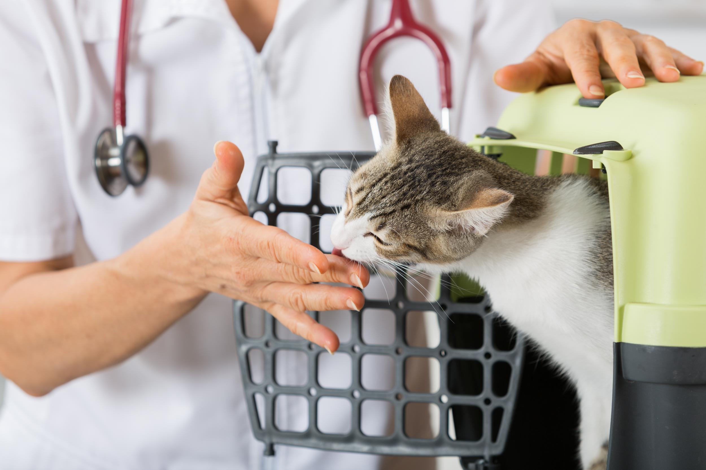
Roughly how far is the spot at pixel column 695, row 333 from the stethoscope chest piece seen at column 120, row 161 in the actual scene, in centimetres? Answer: 42.1 cm
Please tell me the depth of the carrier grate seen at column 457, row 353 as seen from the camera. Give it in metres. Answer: 0.510 m
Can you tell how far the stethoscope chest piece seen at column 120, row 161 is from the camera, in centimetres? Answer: 57.0 cm
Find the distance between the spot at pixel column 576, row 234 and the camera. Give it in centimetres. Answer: 48.6 cm
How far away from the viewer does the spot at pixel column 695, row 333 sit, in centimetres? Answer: 37.8 cm
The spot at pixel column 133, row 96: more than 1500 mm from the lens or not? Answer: no
